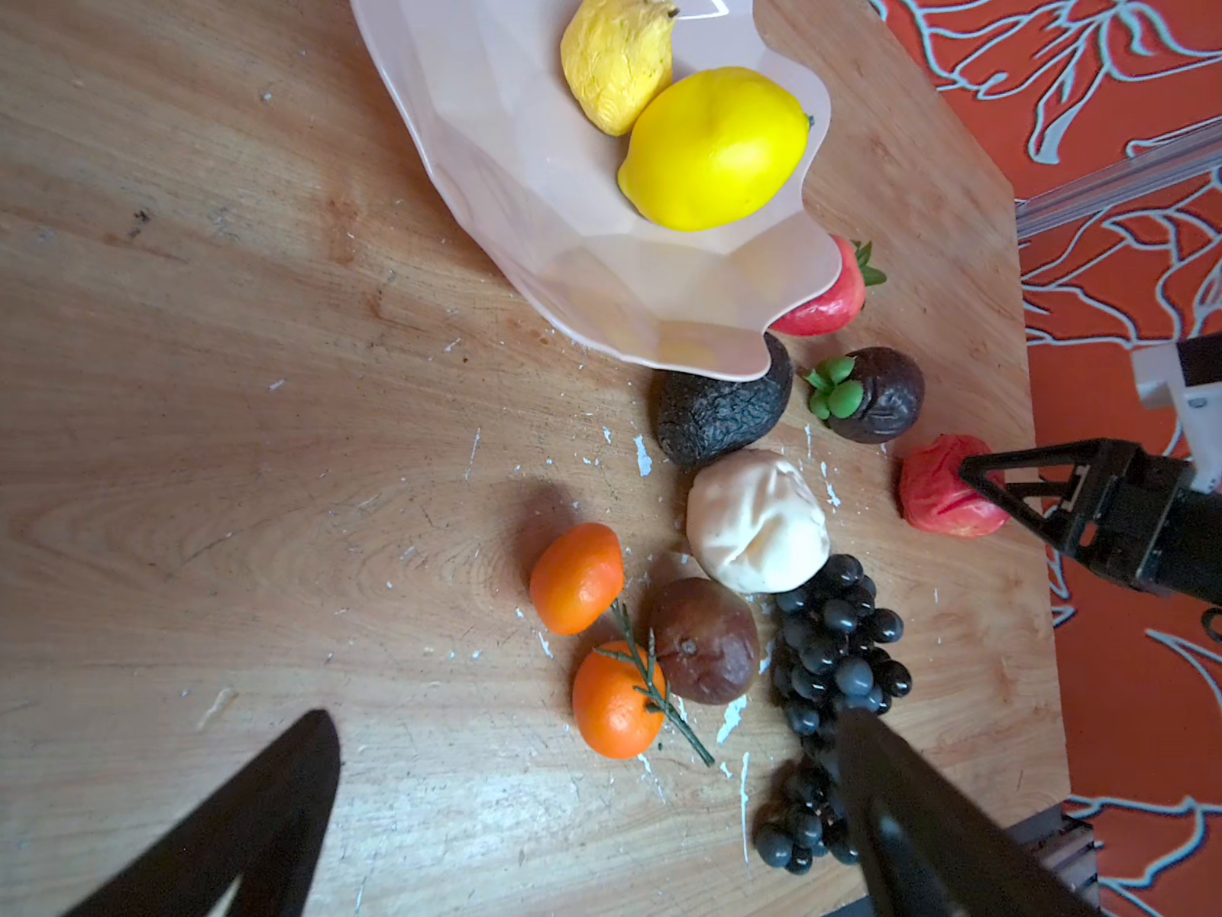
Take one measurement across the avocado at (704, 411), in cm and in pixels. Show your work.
Actual span: about 7.1 cm
Edges: (655, 431), (791, 378)
Span in pixels = sqrt((791 - 655)^2 + (431 - 378)^2) = 146 px
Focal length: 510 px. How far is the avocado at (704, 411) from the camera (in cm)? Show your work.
Depth = focal length * actual span / span in pixels = 510 * 7.1 / 146 = 24.8 cm
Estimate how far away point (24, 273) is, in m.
0.145
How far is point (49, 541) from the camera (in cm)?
14.1
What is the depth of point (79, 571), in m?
0.144
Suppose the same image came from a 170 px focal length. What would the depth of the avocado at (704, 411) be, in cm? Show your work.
Depth = focal length * actual span / span in pixels = 170 * 7.1 / 146 = 8.3 cm
